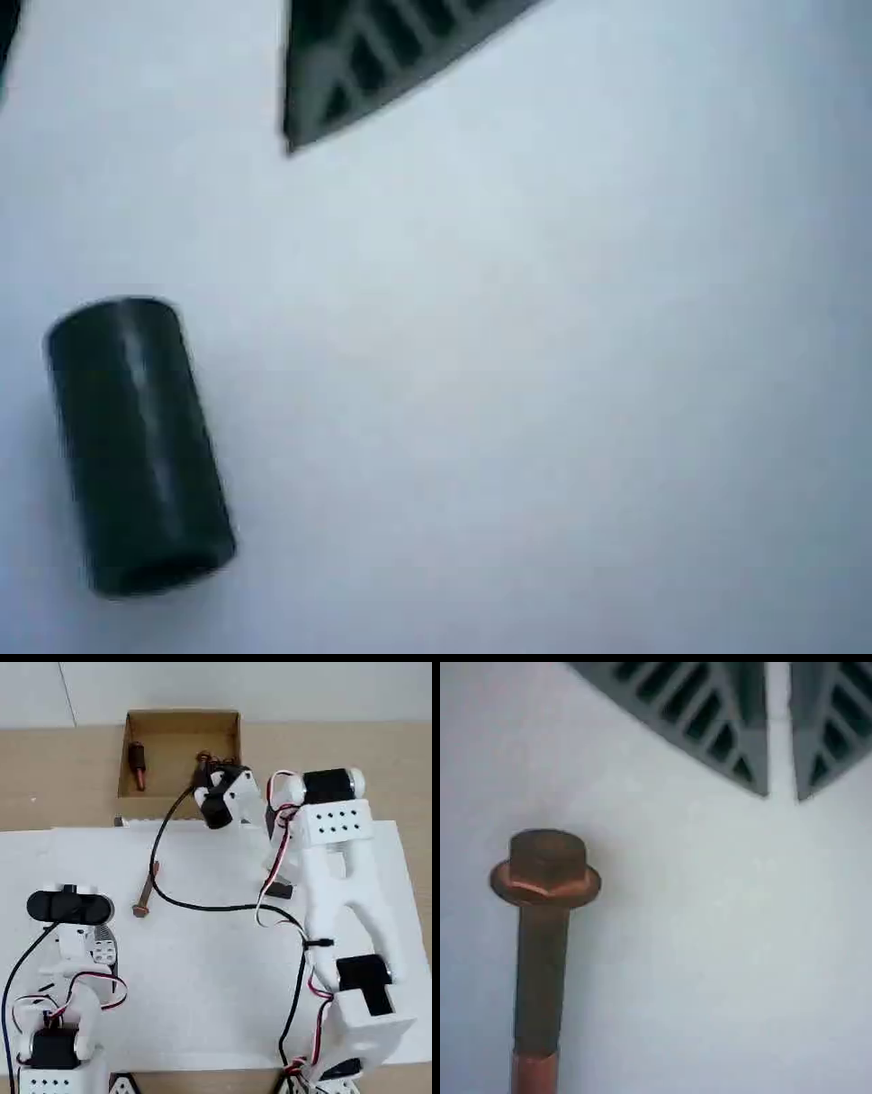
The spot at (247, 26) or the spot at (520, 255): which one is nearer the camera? the spot at (247, 26)
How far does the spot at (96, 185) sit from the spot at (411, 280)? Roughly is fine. about 11 cm
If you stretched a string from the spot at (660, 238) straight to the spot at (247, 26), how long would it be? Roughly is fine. about 15 cm
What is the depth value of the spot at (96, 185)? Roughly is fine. about 20 cm
